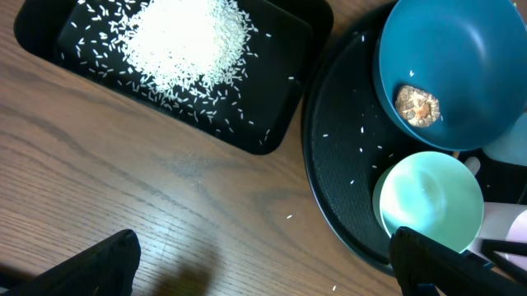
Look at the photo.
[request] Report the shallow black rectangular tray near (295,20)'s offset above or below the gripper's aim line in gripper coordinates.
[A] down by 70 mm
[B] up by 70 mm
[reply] [B] up by 70 mm
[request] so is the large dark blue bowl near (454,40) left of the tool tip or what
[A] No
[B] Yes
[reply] [A] No
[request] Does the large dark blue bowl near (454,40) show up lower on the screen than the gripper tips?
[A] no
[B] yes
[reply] [A] no
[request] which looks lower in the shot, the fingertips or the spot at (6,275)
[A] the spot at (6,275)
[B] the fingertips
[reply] [A] the spot at (6,275)
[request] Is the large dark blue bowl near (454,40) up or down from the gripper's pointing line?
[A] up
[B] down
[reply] [A] up
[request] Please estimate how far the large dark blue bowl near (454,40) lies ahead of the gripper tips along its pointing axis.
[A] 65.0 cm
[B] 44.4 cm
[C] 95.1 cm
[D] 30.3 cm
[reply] [D] 30.3 cm
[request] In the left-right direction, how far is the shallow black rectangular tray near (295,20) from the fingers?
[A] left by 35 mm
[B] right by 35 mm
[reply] [B] right by 35 mm
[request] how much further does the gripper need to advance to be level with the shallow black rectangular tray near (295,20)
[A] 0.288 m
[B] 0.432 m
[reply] [A] 0.288 m
